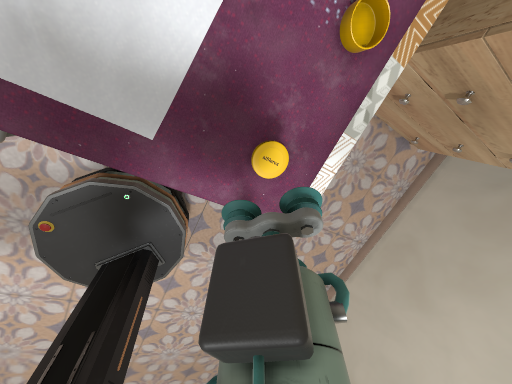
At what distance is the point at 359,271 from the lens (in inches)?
61.19

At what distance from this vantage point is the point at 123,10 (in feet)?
0.590

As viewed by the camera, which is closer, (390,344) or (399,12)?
(399,12)

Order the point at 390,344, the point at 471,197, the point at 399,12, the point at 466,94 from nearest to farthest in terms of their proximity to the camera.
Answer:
the point at 399,12 < the point at 466,94 < the point at 471,197 < the point at 390,344

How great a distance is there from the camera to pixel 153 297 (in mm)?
1305

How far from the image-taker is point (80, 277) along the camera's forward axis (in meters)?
0.841

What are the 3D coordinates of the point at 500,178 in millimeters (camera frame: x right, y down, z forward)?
(1336, -74, 1056)

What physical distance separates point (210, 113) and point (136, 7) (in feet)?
0.363

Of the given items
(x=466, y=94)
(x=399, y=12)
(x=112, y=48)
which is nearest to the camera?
(x=112, y=48)

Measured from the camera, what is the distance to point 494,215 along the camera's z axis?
1028 millimetres

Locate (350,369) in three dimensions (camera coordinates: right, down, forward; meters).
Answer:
(0.670, 1.259, 1.370)

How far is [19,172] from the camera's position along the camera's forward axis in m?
0.847

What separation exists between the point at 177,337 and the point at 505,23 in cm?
216.6

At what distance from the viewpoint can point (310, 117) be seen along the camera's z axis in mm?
266

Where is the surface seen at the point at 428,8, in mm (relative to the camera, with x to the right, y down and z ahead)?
(220, -234, 247)

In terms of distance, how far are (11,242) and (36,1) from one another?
1.356 meters

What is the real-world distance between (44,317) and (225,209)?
178.6cm

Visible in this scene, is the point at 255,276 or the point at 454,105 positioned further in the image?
the point at 454,105

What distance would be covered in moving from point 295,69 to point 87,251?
101.6 cm

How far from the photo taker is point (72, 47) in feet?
0.604

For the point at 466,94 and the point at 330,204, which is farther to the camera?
the point at 330,204

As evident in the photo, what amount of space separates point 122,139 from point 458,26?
721 millimetres

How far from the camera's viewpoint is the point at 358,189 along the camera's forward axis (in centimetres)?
133.5
